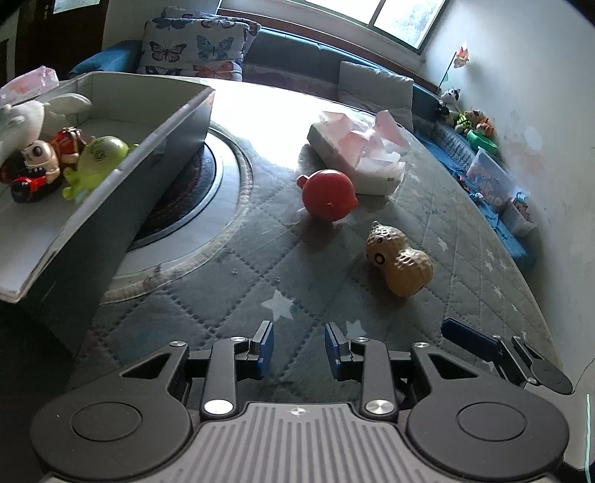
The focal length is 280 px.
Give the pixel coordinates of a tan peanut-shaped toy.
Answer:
[400, 258]

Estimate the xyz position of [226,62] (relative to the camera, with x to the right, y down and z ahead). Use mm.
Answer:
(-398, -1063, 1162)

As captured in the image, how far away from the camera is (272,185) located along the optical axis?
10.77 inches

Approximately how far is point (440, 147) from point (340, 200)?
211.7cm

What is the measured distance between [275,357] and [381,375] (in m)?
0.103

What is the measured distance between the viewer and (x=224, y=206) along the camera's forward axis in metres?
0.237

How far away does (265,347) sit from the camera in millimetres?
116

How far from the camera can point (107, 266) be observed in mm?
143

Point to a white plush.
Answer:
(22,119)

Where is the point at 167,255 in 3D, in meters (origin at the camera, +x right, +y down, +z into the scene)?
(-0.097, -0.004, 0.186)

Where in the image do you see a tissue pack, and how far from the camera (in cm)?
[357, 149], 28.2 cm

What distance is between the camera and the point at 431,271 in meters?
0.218

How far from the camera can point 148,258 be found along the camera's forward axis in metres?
0.178

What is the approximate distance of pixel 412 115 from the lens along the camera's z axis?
182.1 cm

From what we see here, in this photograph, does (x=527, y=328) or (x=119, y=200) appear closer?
(x=119, y=200)

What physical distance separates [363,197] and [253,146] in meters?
0.146

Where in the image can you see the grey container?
(164, 130)

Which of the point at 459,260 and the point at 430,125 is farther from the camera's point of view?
the point at 430,125

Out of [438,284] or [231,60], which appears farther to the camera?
[231,60]

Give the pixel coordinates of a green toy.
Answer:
(99, 160)

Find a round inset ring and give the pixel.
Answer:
[227,208]

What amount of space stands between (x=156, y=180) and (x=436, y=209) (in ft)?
1.224

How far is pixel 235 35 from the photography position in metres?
1.095
